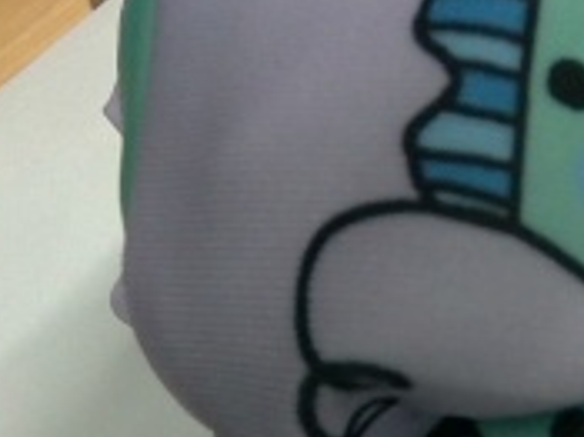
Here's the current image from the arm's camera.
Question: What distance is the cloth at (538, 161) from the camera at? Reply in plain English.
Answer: The distance from the camera to the cloth at (538, 161) is 2.0 inches.

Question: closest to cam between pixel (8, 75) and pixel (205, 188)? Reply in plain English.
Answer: Between pixel (205, 188) and pixel (8, 75), the nearer to the camera turns out to be pixel (205, 188).

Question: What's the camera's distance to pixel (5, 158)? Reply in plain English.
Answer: The photo places pixel (5, 158) at a depth of 13.1 inches.

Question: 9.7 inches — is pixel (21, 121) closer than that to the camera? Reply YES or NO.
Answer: NO.

